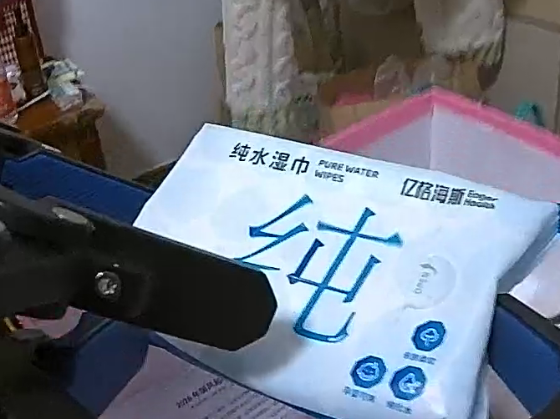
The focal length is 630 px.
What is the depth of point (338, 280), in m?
0.14
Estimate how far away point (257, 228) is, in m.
0.16
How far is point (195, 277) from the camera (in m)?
0.12
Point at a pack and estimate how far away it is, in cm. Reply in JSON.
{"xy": [385, 265], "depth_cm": 13.8}
